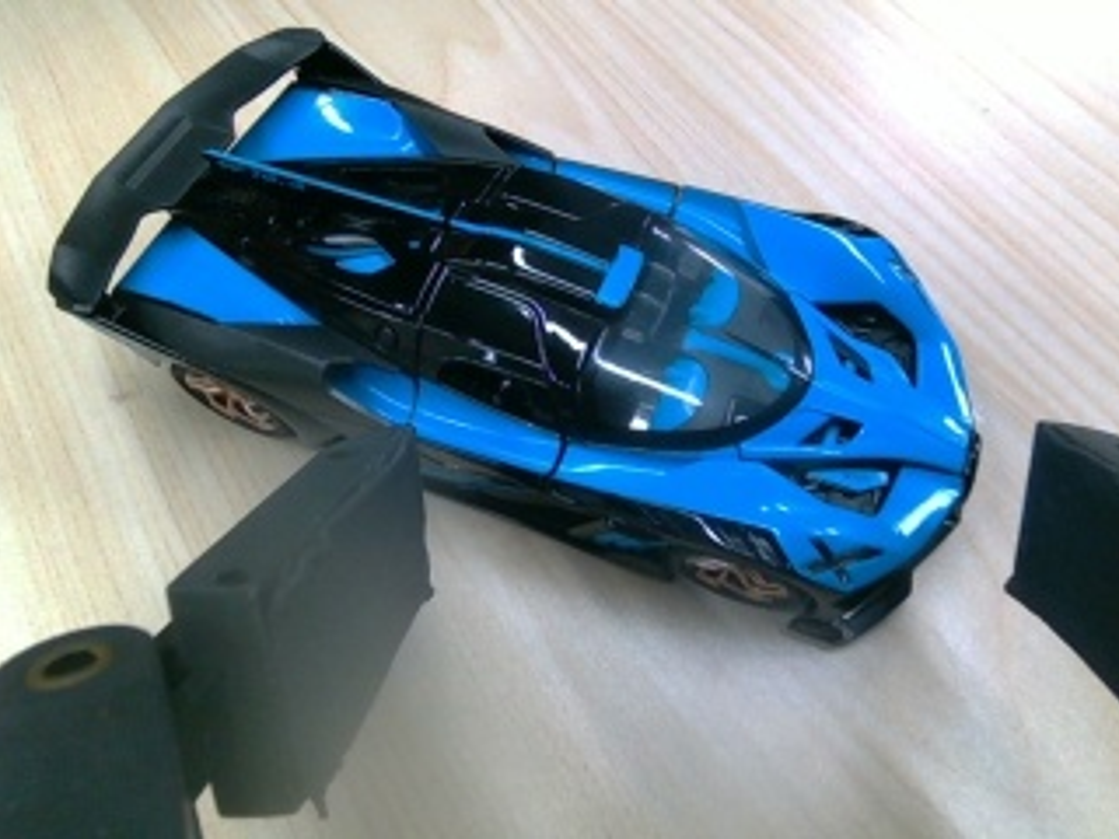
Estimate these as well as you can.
[request] Give your best guess for how wide the car near (x=662, y=358) is. Round it. Tell me briefly.
[reply] The car near (x=662, y=358): about 0.06 m.
[request] Sanity check: how long is the car near (x=662, y=358) really? Round it. Tell me briefly.
[reply] It comes to about 0.15 m.
[request] How far off is the car near (x=662, y=358) from whoever took this picture? Round it. Tell me briefly.
[reply] The camera is 0.11 m from the car near (x=662, y=358).
